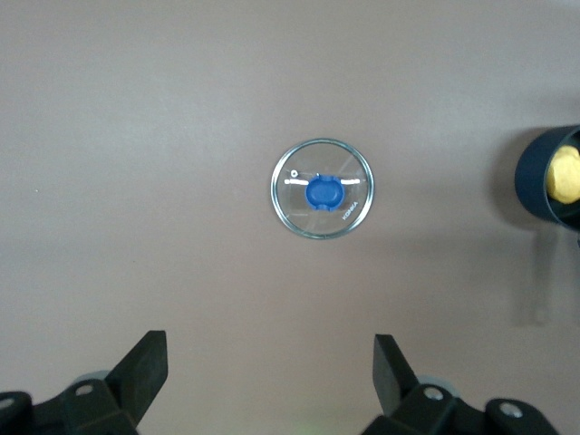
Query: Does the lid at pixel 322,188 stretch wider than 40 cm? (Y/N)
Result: N
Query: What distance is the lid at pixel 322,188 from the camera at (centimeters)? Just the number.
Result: 55.5
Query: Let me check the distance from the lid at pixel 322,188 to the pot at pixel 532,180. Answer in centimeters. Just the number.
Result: 32.8
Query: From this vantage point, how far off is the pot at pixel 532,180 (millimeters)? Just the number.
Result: 543
